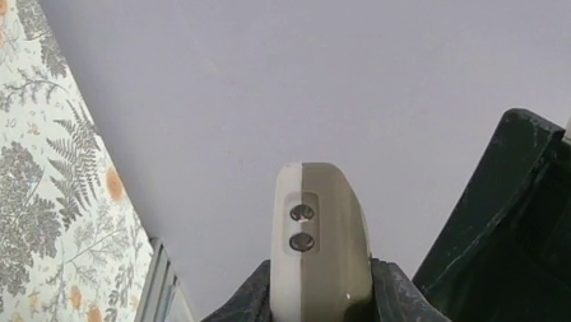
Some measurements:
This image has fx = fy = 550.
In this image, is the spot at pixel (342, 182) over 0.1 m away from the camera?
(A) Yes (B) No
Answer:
(A)
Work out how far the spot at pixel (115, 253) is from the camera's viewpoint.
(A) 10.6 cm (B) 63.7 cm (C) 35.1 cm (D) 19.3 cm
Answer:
(B)
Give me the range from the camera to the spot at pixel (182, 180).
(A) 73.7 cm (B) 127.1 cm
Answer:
(A)
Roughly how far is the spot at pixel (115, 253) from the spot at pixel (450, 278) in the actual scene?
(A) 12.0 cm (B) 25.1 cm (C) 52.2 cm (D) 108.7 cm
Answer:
(C)
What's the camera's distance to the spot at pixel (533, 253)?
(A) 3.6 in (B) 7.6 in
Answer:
(B)
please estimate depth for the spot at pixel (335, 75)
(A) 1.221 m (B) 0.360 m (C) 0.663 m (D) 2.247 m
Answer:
(C)
